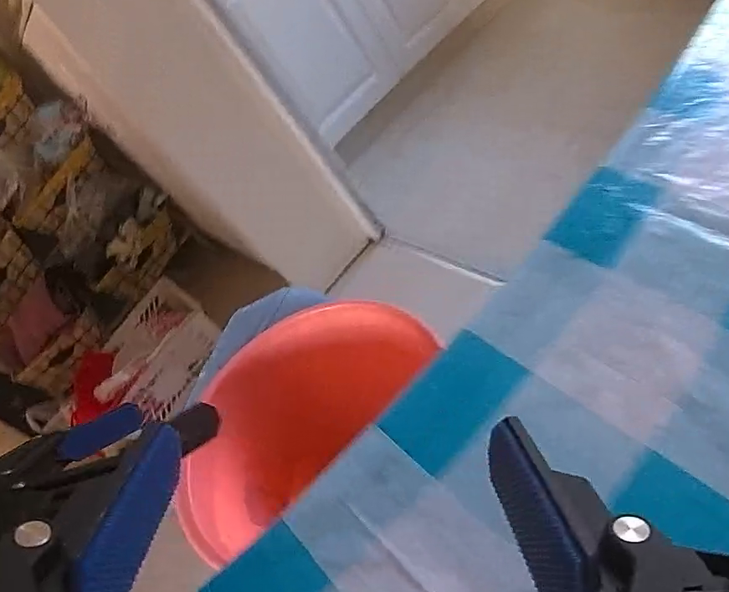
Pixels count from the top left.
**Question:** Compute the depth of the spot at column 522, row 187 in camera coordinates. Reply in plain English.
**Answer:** Depth: 117.7 cm.

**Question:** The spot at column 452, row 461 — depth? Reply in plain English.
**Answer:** The depth is 18.9 cm.

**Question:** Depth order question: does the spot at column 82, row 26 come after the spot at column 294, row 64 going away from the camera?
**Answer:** no

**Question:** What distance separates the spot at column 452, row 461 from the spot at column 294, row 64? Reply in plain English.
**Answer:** Approximately 132.4 cm.

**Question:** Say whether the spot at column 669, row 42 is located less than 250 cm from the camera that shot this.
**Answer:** yes

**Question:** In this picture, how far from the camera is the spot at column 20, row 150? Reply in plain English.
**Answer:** Maybe 109.6 cm.

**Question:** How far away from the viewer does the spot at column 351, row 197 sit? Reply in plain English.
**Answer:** Its depth is about 117.9 cm.

